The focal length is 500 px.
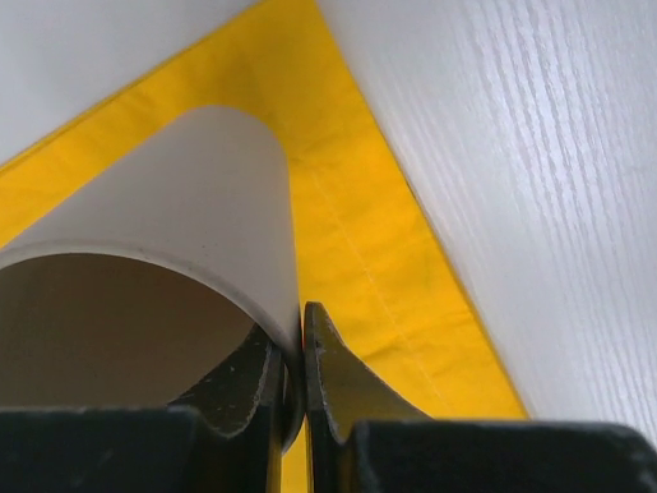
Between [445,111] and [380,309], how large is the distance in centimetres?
11.5

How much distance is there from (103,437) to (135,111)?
0.247 m

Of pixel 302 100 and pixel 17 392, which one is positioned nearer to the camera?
pixel 17 392

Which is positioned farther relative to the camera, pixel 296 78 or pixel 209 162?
pixel 296 78

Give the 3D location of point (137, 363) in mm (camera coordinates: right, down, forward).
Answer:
(-65, 40, 167)

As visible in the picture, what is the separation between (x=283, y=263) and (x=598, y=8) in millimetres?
168

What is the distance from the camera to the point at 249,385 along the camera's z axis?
8.5 cm

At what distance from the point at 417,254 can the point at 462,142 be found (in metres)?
0.063

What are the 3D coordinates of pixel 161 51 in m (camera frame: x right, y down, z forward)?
(-0.080, -0.093, 0.235)

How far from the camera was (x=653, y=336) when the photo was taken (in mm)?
270

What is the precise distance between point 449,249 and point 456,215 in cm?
2.0

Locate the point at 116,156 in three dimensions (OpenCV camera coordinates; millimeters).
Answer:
(-114, -48, 263)

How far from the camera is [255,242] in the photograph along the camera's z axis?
0.134 meters

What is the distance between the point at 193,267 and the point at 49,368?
7.4cm

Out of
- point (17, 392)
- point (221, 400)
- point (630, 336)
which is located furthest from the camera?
point (630, 336)

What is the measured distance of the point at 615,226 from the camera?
245 millimetres

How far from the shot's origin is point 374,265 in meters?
0.273

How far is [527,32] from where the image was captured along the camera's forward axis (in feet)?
0.691

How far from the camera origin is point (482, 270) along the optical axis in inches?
10.47

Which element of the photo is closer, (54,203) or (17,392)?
(17,392)

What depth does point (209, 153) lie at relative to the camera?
0.172 metres

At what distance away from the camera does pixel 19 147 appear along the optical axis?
0.270m

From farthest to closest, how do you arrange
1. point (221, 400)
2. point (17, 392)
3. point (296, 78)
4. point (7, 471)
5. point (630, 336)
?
point (630, 336)
point (296, 78)
point (17, 392)
point (221, 400)
point (7, 471)
